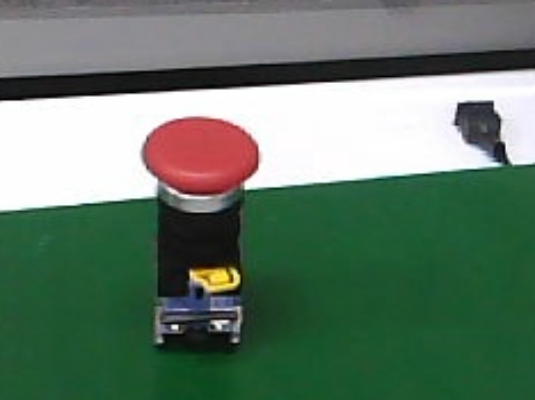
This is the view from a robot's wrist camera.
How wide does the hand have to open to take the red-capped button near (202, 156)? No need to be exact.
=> It measures about 3 centimeters.
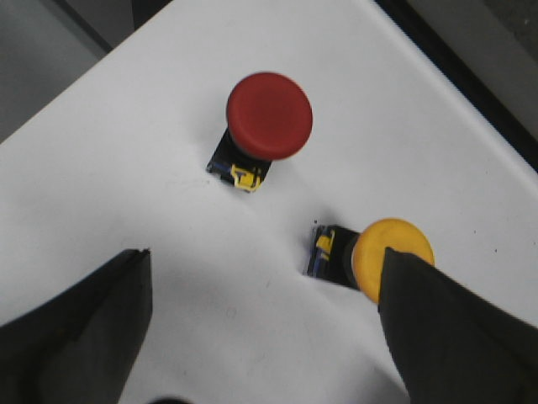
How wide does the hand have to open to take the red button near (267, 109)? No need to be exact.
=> It measures about 4 centimeters.
